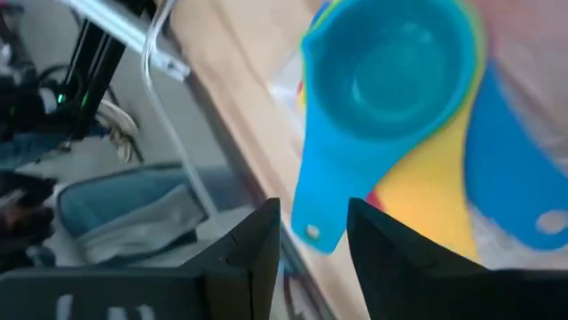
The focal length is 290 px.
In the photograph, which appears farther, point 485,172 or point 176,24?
point 176,24

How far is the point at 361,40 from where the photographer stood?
136 mm

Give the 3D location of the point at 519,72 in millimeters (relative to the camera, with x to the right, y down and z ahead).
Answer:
(122, -46, 150)

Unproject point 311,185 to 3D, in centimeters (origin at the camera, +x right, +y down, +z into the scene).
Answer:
(1.2, 1.3, 15.3)

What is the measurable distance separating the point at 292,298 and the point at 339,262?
0.057 m

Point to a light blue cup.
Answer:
(382, 80)

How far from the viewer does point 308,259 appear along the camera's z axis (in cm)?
24.3

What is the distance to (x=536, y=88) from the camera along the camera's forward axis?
5.78 inches

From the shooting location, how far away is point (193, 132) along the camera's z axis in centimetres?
30.9

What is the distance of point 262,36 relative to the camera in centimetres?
24.2

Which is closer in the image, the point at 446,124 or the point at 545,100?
the point at 446,124

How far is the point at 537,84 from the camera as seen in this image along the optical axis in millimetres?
146

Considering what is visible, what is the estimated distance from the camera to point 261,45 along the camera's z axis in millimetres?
244

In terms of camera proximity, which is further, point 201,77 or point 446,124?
point 201,77

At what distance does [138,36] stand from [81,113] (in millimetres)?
220

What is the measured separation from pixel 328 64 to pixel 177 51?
0.721 feet

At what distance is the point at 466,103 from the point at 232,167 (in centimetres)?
21.1

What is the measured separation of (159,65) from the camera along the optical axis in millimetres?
297
